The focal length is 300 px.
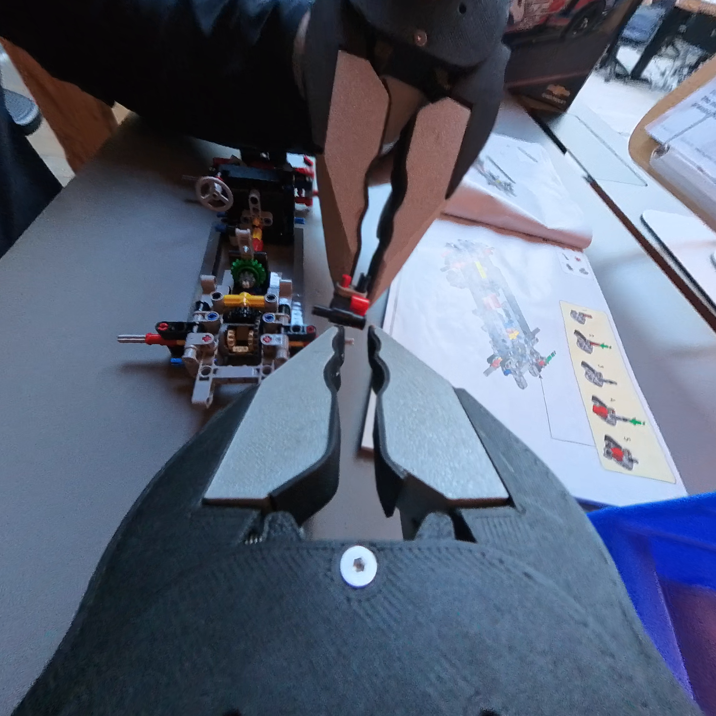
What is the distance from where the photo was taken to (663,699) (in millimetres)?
40

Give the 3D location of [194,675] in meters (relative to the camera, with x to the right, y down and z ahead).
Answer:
(-0.021, 0.041, 0.039)

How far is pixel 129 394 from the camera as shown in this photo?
6.66 inches

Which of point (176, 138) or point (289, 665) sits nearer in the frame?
point (289, 665)

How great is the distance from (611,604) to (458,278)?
241 mm

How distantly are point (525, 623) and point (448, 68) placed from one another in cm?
19.0

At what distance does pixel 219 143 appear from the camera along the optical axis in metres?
0.29

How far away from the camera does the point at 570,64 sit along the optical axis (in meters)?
0.55

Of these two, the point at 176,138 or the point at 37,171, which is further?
the point at 176,138

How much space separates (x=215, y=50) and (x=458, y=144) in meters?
0.22

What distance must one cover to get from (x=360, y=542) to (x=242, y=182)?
24.7 cm

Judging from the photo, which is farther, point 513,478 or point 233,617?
point 513,478

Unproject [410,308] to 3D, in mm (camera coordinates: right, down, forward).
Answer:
(41, -38, 234)

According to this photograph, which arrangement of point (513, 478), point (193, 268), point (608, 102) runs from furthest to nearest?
point (608, 102) > point (193, 268) > point (513, 478)

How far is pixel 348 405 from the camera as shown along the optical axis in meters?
0.19

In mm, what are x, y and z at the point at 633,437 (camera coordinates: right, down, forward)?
(181, 52, 200)

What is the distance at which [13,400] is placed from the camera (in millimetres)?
159

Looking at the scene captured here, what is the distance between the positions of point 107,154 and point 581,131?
71.2 cm

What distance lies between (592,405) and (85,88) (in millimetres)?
498

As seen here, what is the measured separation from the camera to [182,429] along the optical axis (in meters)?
0.16

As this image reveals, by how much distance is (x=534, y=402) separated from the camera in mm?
204

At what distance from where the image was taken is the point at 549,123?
535 mm

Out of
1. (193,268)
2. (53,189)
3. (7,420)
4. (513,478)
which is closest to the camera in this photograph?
(513,478)
